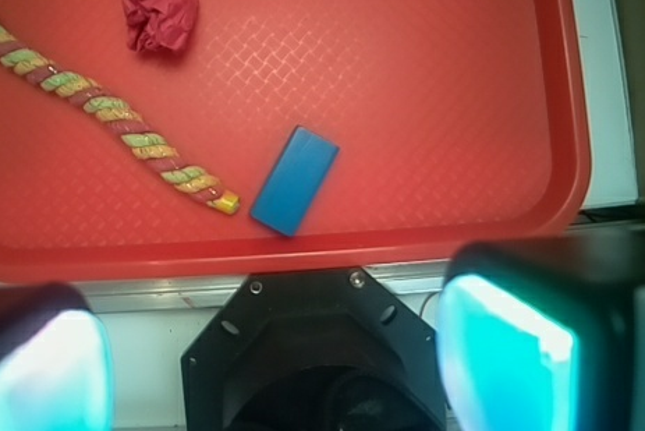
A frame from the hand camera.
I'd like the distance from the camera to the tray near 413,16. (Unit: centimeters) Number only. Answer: 29.4
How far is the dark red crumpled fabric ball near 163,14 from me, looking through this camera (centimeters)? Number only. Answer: 24.8
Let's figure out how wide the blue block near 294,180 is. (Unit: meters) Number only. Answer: 0.030
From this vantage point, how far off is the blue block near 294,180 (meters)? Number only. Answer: 0.270
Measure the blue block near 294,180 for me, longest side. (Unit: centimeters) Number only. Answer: 6.1
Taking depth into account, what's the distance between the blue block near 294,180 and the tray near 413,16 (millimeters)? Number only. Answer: 132
